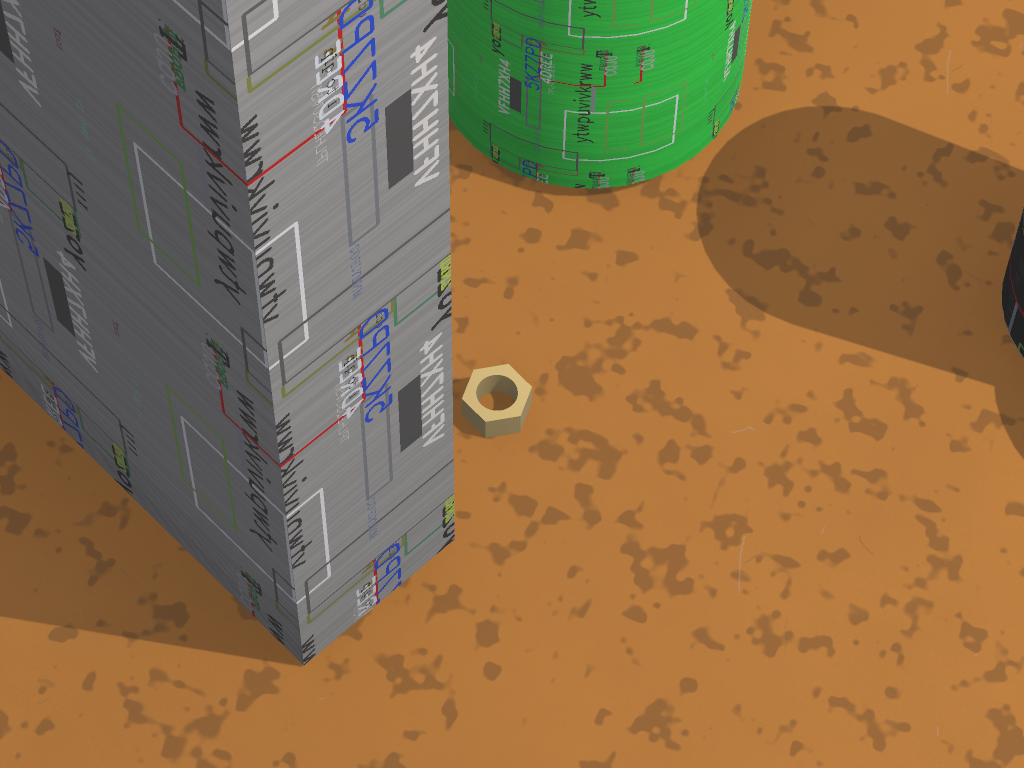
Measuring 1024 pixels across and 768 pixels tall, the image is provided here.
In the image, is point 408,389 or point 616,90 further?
point 616,90

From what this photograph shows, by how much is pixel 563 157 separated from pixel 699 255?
46 mm

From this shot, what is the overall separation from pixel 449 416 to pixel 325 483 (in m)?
0.041

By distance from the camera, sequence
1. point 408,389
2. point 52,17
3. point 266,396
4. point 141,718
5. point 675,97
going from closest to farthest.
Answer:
point 52,17, point 266,396, point 408,389, point 141,718, point 675,97

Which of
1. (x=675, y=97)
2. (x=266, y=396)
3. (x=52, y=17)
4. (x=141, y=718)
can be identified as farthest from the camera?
(x=675, y=97)

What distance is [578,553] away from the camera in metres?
0.738

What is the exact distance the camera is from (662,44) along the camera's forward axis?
74.0cm

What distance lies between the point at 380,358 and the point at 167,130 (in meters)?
0.097

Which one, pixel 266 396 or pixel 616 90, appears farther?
pixel 616 90

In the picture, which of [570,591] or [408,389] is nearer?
[408,389]

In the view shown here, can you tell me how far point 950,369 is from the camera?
0.768 meters

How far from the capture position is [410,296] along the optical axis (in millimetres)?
626

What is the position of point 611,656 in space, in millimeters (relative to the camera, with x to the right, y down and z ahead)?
(25, 68, 724)

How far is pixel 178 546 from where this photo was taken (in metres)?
0.738

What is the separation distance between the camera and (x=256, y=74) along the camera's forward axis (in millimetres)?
520

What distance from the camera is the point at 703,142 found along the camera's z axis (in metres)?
0.794

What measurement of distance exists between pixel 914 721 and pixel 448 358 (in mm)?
153

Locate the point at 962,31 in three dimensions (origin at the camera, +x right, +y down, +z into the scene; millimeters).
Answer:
(128, -100, 826)

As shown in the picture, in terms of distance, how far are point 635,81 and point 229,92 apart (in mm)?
245

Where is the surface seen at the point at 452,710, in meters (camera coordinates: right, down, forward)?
(-0.015, 0.080, 0.716)

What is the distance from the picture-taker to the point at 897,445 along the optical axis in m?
0.756

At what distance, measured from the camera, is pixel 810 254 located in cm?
78.6
